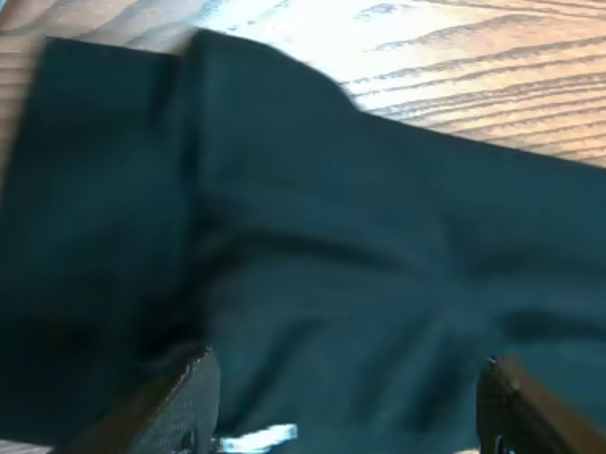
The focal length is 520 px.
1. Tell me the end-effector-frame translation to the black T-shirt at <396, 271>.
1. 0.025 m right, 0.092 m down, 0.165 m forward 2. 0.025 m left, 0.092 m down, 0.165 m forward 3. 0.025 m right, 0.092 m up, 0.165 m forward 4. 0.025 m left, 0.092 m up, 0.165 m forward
1.
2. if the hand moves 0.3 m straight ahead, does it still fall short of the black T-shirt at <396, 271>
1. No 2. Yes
1.
